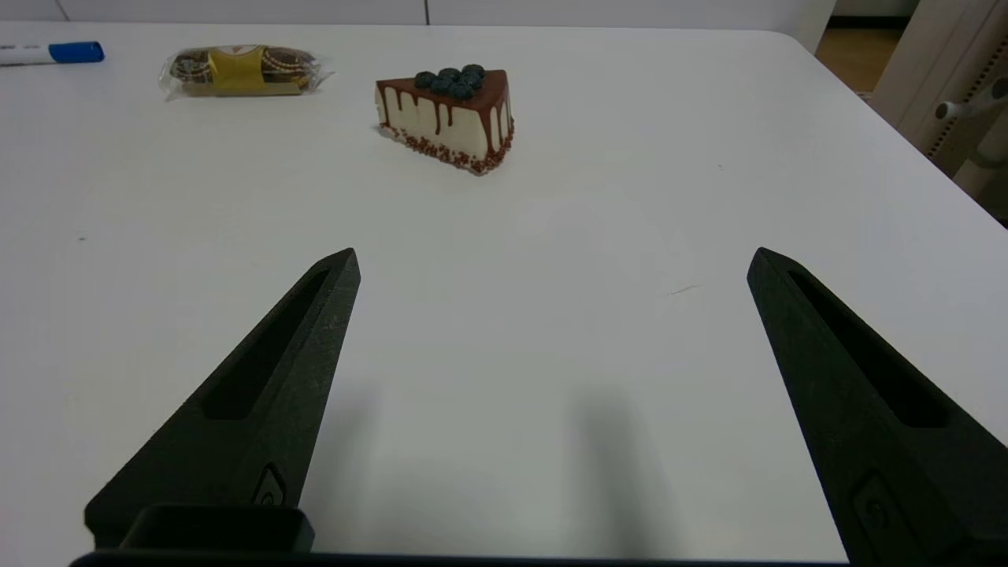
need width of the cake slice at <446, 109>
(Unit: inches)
2.2in
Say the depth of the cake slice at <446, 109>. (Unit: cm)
32.1cm
